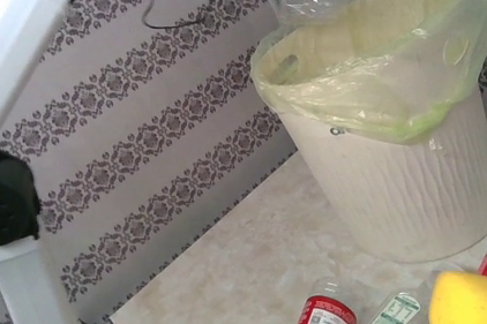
Ignoring sideways offset, the pale yellow-green bag at (390, 72) is ahead of the fingertips along the gripper's pointing direction by 35.7 cm.
The side of the gripper that the pale yellow-green bag at (390, 72) is on is the right.
